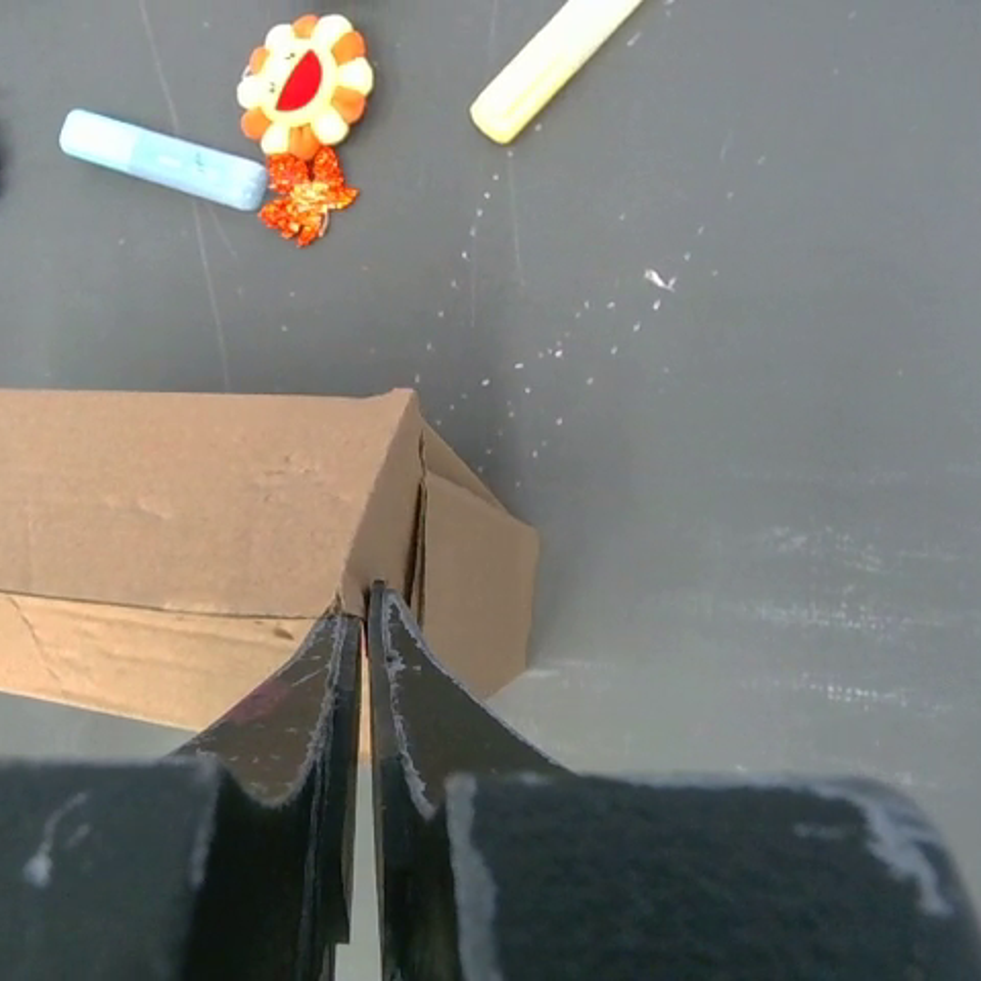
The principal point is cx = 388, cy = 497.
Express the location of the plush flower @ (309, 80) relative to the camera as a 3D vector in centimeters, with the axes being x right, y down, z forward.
(-3.6, -19.0, 36.4)
